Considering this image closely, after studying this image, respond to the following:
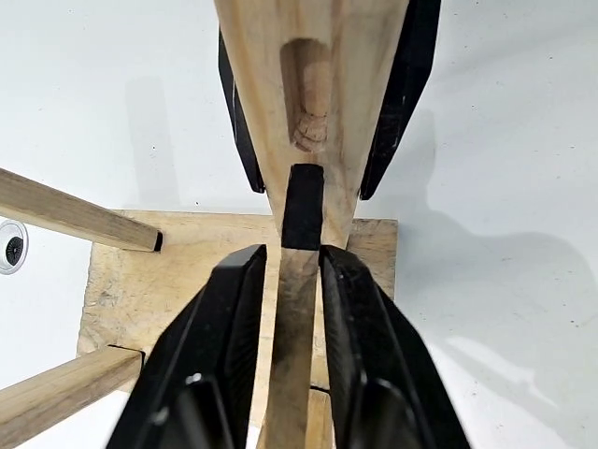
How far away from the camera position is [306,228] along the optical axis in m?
0.10

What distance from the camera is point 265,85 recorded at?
77 mm

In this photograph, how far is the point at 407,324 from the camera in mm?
67

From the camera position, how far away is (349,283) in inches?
2.73

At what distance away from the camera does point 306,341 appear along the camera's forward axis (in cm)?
9.0

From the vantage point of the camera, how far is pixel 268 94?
0.08 metres

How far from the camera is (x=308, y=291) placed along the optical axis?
3.70 inches

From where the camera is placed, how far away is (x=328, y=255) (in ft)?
0.29
